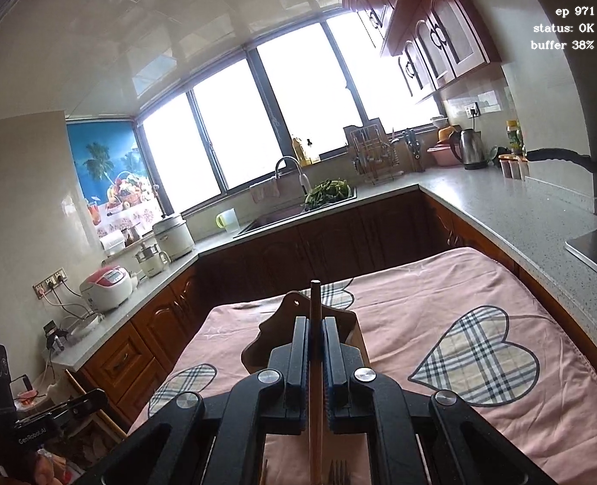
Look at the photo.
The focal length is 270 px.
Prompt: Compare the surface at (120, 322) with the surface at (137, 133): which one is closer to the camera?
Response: The surface at (120, 322).

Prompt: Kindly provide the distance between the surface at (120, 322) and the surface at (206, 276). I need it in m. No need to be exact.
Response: 0.8 metres.

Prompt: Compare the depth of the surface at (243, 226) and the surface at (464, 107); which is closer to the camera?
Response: The surface at (464, 107).

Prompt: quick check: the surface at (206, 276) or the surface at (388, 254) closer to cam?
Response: The surface at (388, 254).

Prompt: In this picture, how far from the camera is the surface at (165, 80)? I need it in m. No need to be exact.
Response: 1.8 metres.

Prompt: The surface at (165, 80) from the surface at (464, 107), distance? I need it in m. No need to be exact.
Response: 2.4 metres.

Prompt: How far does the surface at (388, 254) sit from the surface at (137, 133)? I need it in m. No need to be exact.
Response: 2.6 metres.

